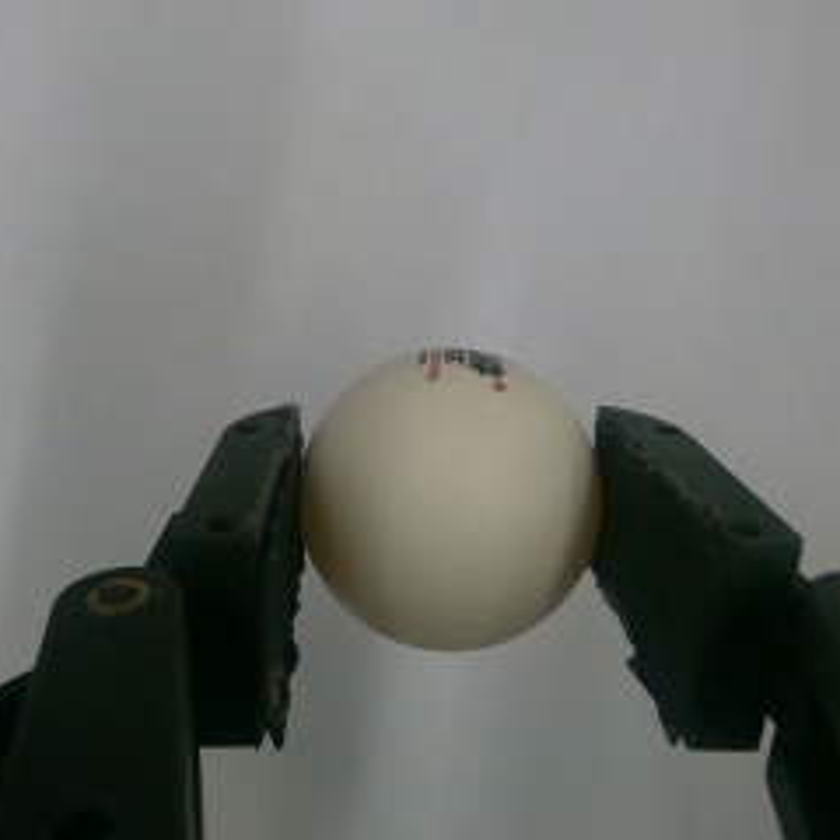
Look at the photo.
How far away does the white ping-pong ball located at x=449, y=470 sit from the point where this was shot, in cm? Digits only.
7.6
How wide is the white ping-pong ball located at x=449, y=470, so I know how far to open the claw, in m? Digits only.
0.033
